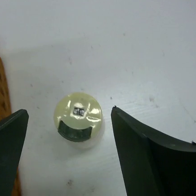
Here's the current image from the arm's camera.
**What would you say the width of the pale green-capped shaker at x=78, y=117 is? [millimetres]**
About 46 mm.

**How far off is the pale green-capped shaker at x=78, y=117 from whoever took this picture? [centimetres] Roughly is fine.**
About 17 cm.

